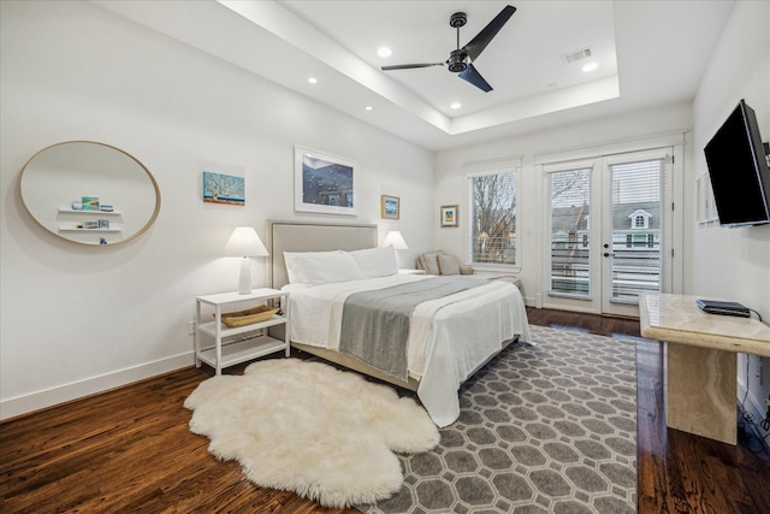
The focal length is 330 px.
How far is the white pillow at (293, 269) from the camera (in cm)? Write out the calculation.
Endpoints: (291, 251), (294, 284)
True span ≈ 34.1 cm
Apparent span = √((294 − 291)² + (284 − 251)²) = 33 px
Distance = focal length × true span ÷ apparent span = 330 × 34.1 ÷ 33 = 341.0 cm
